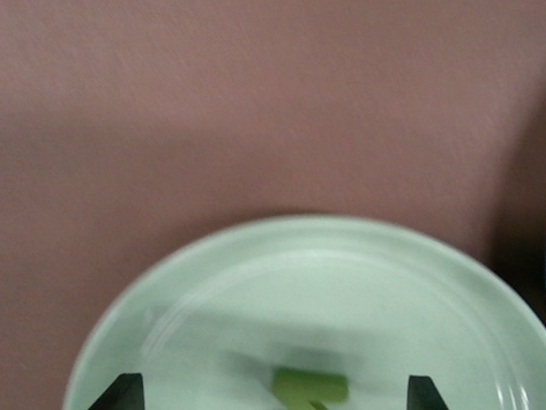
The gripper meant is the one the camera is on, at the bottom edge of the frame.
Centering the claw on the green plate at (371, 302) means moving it 37 mm right and 33 mm up.
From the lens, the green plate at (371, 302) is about 179 mm away.
